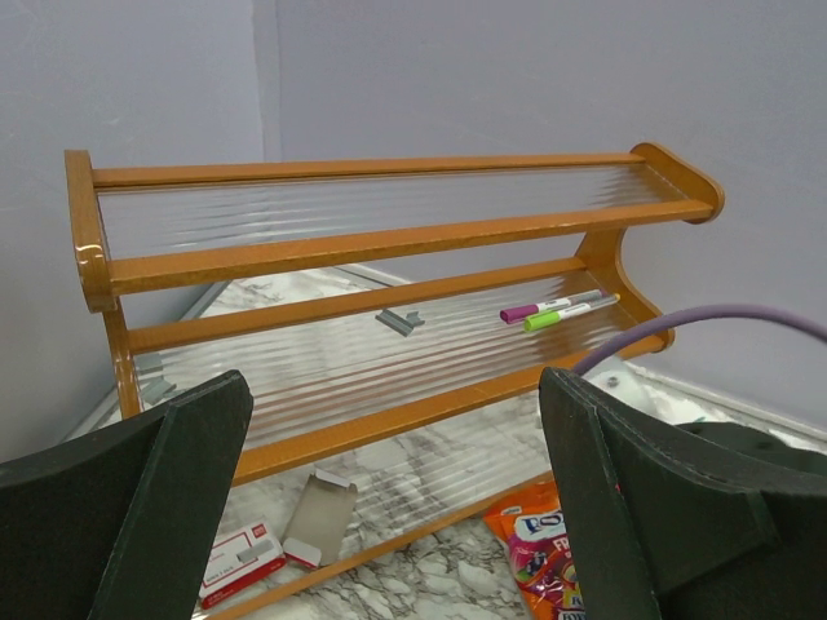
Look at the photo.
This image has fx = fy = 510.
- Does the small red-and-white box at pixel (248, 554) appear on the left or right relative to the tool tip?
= left
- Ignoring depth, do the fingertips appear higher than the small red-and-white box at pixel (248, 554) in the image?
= yes
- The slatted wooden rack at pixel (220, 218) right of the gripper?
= no
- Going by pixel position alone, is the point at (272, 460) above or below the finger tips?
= below
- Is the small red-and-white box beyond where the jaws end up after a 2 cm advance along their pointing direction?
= yes
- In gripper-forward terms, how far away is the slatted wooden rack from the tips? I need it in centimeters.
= 14.4
